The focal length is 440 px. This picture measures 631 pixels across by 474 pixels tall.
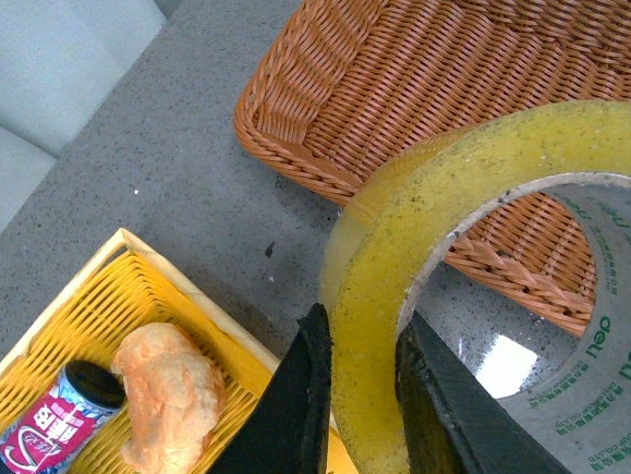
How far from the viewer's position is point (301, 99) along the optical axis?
0.33 metres

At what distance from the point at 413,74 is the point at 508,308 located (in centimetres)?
19.1

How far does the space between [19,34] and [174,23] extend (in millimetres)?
137

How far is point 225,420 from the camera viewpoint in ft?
0.98

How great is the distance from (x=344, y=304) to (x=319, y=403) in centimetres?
2.5

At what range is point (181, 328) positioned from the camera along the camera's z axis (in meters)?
0.29

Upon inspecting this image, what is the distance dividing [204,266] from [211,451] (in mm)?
132

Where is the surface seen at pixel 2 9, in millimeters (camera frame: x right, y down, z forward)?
(-213, -155, 296)

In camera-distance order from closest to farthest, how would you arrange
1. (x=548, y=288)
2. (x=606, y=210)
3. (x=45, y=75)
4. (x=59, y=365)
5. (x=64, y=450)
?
(x=606, y=210)
(x=548, y=288)
(x=64, y=450)
(x=59, y=365)
(x=45, y=75)

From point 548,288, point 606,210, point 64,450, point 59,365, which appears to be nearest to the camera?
point 606,210

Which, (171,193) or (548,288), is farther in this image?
(171,193)

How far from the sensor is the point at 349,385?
91 mm

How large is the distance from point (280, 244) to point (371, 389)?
0.25 m

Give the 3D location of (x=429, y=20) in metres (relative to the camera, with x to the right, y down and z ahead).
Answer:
(0.093, -0.177, 0.352)

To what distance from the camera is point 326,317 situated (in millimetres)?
92

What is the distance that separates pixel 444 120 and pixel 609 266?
8.82 inches

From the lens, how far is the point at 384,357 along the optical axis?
90 mm

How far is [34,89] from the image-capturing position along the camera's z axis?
347mm

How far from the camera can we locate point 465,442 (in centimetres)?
6.2

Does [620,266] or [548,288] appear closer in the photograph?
[620,266]

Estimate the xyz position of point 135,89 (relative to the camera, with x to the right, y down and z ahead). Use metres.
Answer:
(-0.163, -0.134, 0.394)

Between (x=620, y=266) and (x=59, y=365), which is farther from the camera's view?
(x=59, y=365)

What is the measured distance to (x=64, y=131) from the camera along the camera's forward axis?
38.8 cm
